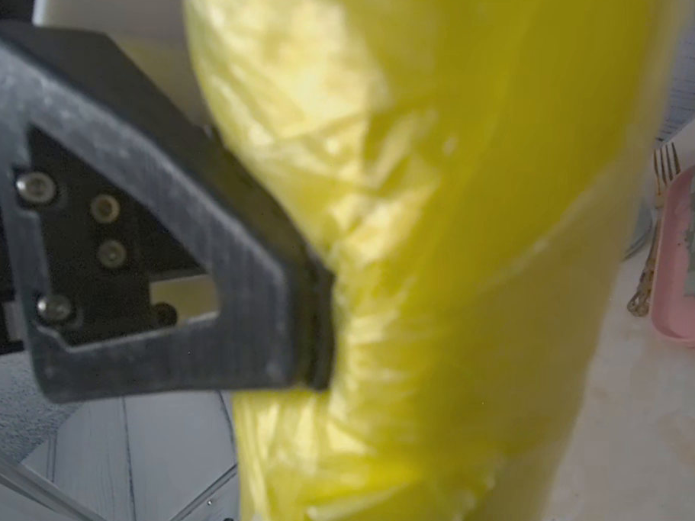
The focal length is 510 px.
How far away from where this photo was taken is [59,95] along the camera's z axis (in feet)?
0.259

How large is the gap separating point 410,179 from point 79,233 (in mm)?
68

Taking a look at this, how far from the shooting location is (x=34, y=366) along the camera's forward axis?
0.322ft

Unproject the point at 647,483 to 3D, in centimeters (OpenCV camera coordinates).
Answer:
(19.1, 13.2, 30.7)

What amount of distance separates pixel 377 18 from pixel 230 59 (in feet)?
0.059

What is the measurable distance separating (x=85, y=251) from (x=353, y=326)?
0.197 feet

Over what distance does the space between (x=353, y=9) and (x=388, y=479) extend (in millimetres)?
45

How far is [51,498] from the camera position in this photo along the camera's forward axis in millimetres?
417

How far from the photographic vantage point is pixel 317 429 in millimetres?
60

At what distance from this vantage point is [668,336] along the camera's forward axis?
0.360 metres

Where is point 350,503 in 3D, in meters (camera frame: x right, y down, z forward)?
(0.001, 0.027, 0.059)

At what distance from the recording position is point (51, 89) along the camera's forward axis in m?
0.080

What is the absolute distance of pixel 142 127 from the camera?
74mm

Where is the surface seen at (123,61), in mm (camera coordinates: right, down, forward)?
(-37, -31, 91)

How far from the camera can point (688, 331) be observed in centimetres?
35.5

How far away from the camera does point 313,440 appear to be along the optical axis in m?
0.060
